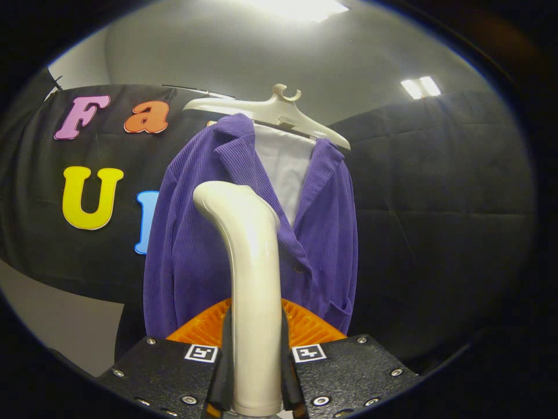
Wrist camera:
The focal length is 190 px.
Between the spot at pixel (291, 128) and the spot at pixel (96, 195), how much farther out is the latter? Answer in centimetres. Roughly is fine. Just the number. 17
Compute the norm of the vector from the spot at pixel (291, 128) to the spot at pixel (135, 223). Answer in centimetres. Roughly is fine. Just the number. 72
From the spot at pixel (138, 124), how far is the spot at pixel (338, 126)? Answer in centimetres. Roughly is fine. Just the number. 110
